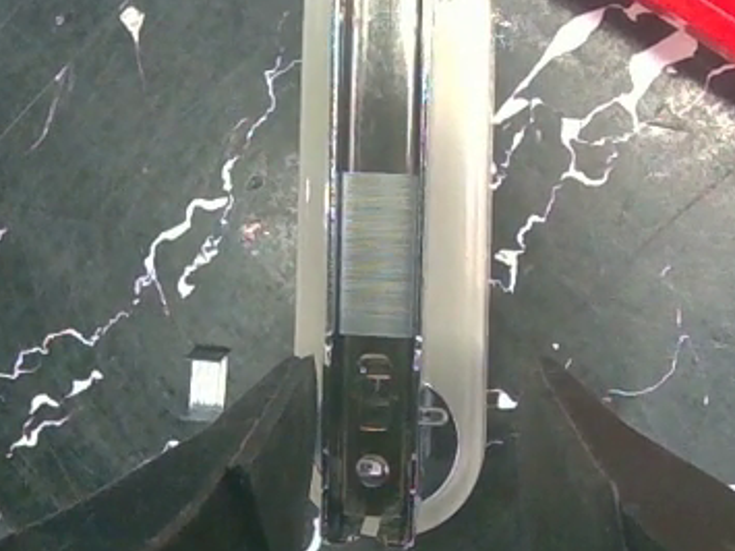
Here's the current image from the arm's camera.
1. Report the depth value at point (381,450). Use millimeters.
142 mm.
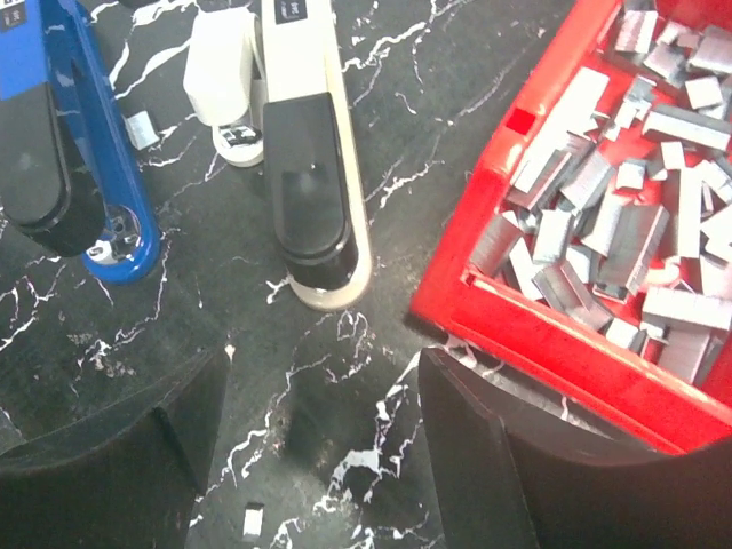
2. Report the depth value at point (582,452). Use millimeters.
70 mm.
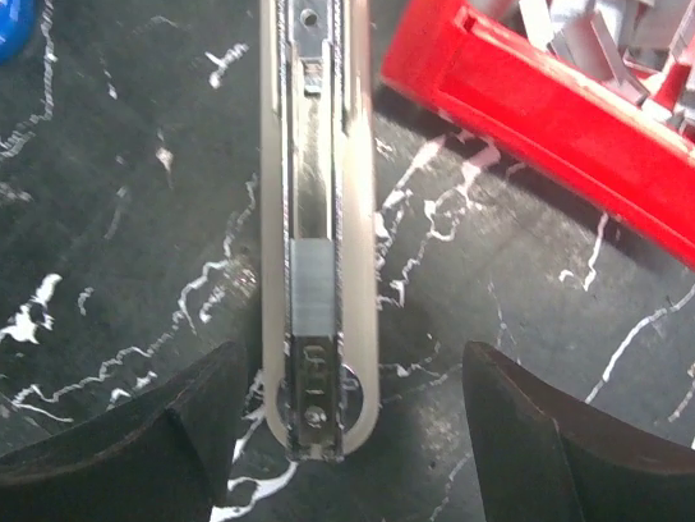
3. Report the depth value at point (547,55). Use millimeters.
128 mm.
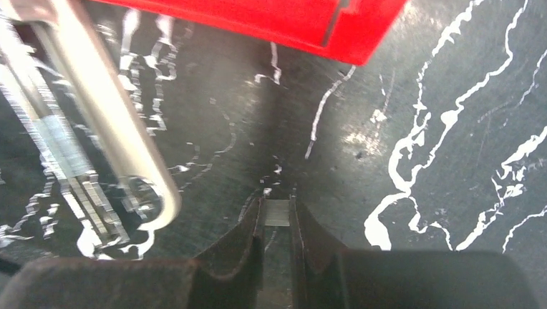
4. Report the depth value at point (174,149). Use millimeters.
157 mm.
